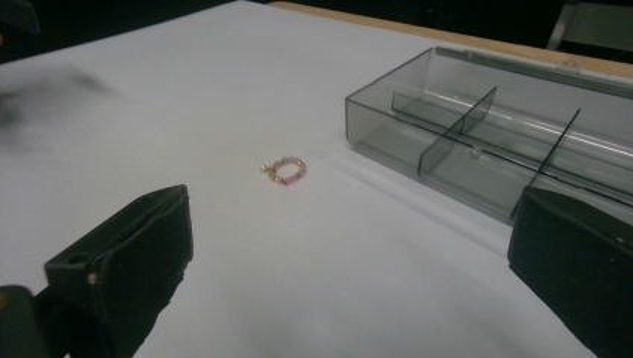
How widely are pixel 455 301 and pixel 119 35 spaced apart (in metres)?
0.59

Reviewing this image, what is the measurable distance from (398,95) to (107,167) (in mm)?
240

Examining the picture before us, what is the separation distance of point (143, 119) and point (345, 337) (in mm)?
272

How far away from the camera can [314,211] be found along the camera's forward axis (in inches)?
8.17

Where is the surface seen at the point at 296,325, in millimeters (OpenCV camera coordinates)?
(-10, 69, 153)

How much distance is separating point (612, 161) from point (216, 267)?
0.889 feet

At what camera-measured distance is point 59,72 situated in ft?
1.33

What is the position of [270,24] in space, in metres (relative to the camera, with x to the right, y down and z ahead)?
(-0.072, -0.243, 0.511)

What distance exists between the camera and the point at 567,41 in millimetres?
1346

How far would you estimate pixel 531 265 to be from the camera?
7.8cm

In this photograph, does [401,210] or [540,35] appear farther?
[540,35]

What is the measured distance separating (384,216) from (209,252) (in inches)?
4.20

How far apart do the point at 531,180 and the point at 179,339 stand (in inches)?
7.36

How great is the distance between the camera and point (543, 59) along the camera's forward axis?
1.272ft

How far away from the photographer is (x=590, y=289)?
6.4 centimetres

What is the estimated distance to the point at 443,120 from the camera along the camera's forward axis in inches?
10.68

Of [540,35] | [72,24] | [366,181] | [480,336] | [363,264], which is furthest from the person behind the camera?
[540,35]

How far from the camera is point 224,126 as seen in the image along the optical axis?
0.29 meters

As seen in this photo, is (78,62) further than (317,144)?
Yes

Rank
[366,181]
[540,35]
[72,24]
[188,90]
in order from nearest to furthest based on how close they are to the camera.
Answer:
[366,181]
[188,90]
[72,24]
[540,35]

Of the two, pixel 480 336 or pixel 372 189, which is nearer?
pixel 480 336

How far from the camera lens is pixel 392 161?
0.23 m

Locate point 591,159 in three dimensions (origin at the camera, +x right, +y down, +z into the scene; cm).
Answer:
(19.3, -1.4, 22.8)
